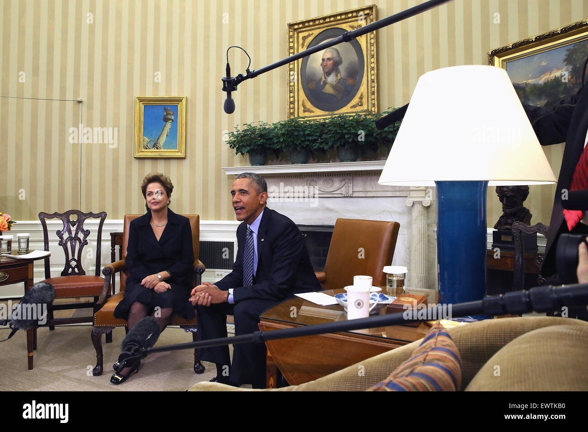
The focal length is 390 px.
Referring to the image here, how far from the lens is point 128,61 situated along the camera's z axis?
537 cm

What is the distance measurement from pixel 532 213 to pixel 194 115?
4150 mm

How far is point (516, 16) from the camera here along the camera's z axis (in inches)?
154

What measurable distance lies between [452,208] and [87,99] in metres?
5.41

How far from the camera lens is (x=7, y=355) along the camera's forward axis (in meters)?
3.23

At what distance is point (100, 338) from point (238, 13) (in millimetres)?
4333

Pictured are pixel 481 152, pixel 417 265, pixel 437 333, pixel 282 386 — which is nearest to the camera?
pixel 437 333

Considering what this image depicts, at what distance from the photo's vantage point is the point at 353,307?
62.0 inches

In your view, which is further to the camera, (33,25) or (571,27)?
(33,25)

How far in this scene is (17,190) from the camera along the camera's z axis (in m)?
5.23

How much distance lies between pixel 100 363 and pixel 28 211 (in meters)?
3.35

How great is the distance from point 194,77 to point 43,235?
2885 millimetres

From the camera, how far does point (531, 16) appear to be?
3832 millimetres

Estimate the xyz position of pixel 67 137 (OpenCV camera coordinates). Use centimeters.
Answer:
(-306, -107, 532)

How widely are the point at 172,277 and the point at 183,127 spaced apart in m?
2.77

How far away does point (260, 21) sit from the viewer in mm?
5152

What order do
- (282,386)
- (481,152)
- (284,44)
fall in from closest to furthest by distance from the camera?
(481,152)
(282,386)
(284,44)

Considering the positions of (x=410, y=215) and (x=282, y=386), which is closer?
(x=282, y=386)

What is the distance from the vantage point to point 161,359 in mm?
3240

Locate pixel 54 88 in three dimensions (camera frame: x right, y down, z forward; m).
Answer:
(-3.23, -1.72, 5.31)

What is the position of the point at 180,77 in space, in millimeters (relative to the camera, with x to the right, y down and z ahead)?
(-1540, -1870, 5332)

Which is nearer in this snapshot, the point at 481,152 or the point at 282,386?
the point at 481,152

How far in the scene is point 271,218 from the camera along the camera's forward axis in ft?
8.87
